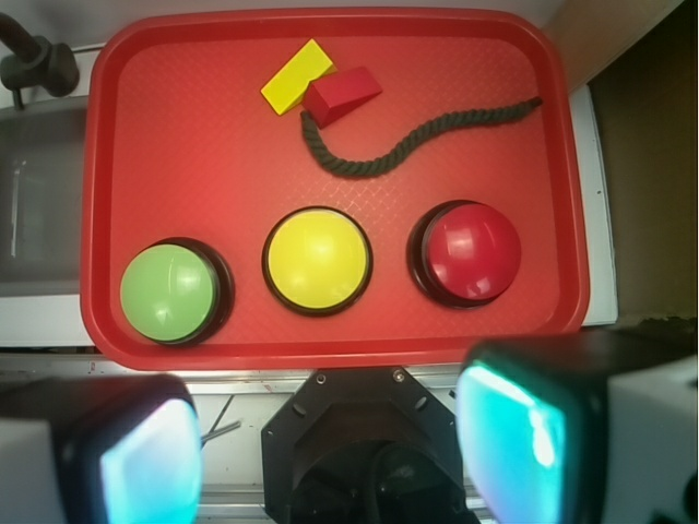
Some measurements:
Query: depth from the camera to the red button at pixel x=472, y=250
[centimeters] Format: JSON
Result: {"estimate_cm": 26.4}
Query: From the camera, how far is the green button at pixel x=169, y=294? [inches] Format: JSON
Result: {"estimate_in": 9.8}
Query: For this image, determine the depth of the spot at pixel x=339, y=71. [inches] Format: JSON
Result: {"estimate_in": 12.3}
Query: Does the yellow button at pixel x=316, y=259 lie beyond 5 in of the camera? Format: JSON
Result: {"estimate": true}
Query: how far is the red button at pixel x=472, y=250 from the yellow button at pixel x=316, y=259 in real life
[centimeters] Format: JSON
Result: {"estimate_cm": 11.5}
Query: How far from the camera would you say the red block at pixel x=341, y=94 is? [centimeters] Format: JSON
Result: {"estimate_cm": 29.1}
